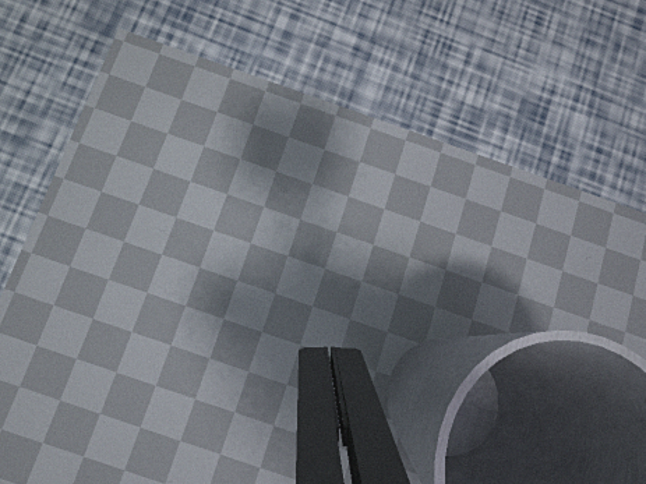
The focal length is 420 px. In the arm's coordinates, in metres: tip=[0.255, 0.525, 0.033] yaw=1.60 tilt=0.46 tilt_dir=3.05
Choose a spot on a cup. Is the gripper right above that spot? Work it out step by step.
Cup: at (523, 417)
Spot straight below the gripper: (294, 321)
Offset right in the picture ≈ 0.105 m
Offset up in the picture ≈ -0.043 m
Picture right, in the arm's axes = (cos(yaw), sin(yaw)) = (cos(1.60), sin(1.60)) = (-0.029, 1.000)
Picture up, in the arm's axes = (-sin(yaw), cos(yaw)) = (-1.000, -0.029)
Move = offset right · picture right + offset up · picture up = 0.105 · (-0.029, 1.000) + (-0.043) · (-1.000, -0.029) = (0.040, 0.106) m
Goal = tip + move = (0.255, 0.525) + (0.040, 0.106) = (0.295, 0.631) m
Length of the move = √(0.040² + 0.106²) = 0.113 m
Lined up (within 0.02 m)? 0.113 ≥ 0.02, so no
